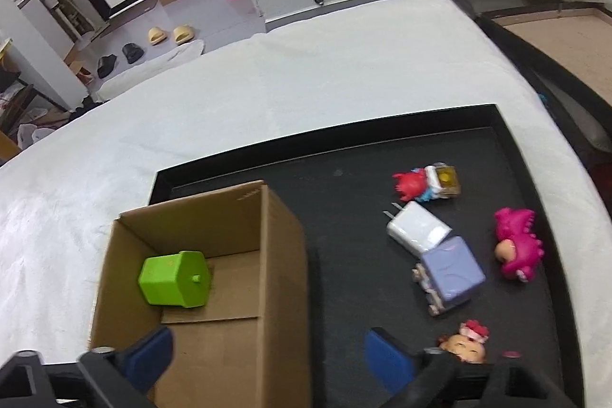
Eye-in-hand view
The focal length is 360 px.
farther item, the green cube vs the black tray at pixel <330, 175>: the black tray
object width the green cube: 0.048 m
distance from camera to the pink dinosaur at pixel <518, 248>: 0.240 m
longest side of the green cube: 0.069 m
